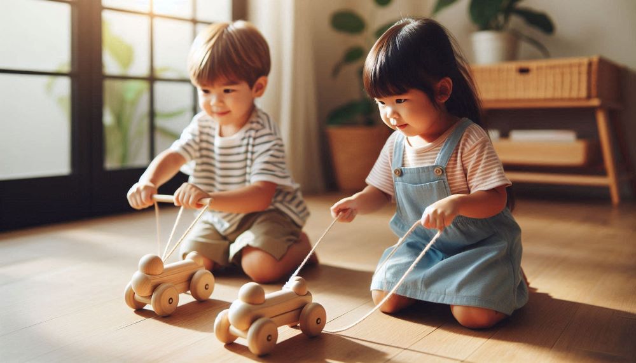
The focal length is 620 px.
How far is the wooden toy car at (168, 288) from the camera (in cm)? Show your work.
Edges: (126, 286), (214, 286)
Physical size ≈ 15.4 cm
Size in pixels = 214 − 126 = 88 px
Depth = focal length × physical size ÷ size in pixels = 620 × 15.4 ÷ 88 = 108.5 cm
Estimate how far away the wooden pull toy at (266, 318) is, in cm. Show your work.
Edges: (218, 340), (320, 304)
Physical size ≈ 16.2 cm
Size in pixels = √((320 − 218)² + (340 − 304)²) = 108 px
Depth = focal length × physical size ÷ size in pixels = 620 × 16.2 ÷ 108 = 93.0 cm
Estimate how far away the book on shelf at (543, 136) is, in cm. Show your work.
Edges: (509, 135), (576, 135)
Physical size ≈ 27.7 cm
Size in pixels = 576 − 509 = 67 px
Depth = focal length × physical size ÷ size in pixels = 620 × 27.7 ÷ 67 = 256.3 cm
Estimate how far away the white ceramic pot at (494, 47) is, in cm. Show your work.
Edges: (471, 46), (519, 46)
Physical size ≈ 20.3 cm
Size in pixels = 519 − 471 = 48 px
Depth = focal length × physical size ÷ size in pixels = 620 × 20.3 ÷ 48 = 262.2 cm
